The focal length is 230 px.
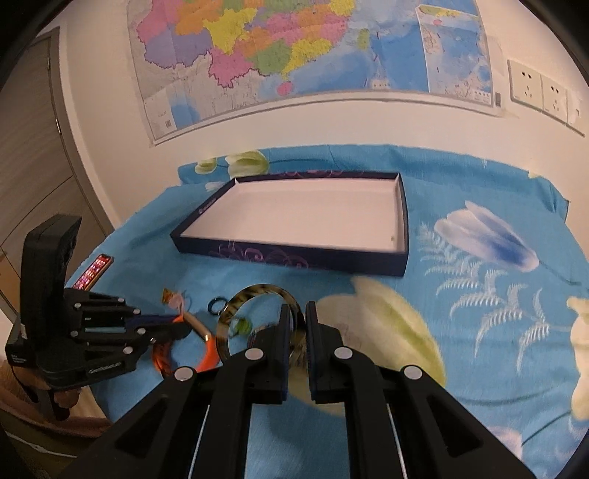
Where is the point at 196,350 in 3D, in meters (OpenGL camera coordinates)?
(-0.089, -0.086, -0.177)

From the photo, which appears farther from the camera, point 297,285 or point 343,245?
point 343,245

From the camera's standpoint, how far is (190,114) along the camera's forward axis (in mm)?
469

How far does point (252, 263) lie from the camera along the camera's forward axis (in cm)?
25.1

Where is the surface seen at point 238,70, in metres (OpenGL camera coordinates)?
(-0.123, 0.399, -0.356)

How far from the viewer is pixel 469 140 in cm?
28.8

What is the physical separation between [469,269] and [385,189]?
0.597 ft

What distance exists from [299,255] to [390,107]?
33.5cm

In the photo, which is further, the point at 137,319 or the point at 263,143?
the point at 263,143

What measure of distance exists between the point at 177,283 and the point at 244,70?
0.44 m

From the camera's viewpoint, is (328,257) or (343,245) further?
(343,245)

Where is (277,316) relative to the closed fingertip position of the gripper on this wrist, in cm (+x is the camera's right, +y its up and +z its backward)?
(-1.7, -1.7, -6.4)

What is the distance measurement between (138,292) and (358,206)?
1.065 ft

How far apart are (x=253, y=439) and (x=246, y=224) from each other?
0.27 m

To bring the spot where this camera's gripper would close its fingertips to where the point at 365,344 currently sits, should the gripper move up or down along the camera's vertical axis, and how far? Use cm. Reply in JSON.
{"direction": "down", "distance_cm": 3.1}

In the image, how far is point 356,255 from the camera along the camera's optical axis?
18.7 centimetres

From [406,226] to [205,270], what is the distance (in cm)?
23.3

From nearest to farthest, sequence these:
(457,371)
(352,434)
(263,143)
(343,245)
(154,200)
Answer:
(352,434), (457,371), (343,245), (263,143), (154,200)

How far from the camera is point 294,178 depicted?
0.37m

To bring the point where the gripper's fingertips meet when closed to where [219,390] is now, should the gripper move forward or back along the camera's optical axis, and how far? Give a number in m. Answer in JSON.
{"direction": "back", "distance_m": 0.075}

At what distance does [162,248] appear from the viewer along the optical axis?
0.32 metres

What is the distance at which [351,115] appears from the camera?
361 mm

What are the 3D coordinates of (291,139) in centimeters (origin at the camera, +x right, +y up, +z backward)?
(-0.8, 24.7, -43.9)

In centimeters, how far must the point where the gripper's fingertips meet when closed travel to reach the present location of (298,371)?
5.0

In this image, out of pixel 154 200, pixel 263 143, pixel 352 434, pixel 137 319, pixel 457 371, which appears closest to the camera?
pixel 352 434

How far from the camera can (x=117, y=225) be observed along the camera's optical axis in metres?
1.07

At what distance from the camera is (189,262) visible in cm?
27.7
